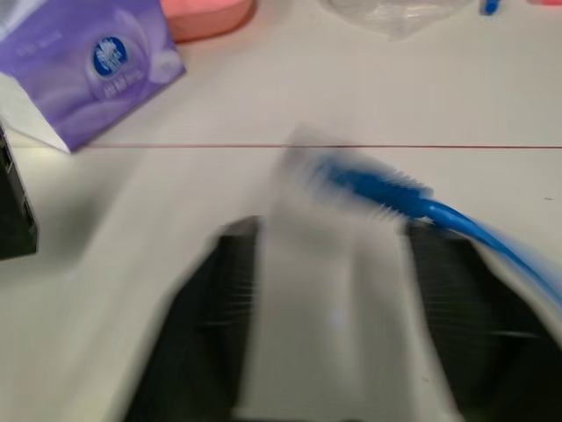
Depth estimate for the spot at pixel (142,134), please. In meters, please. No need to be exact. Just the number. 0.23
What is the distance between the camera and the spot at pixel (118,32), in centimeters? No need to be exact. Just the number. 24
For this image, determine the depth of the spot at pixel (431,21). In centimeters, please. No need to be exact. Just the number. 30
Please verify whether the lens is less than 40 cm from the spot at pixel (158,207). Yes.
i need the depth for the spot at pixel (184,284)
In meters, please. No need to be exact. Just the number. 0.07
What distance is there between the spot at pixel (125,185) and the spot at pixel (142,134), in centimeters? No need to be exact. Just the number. 5
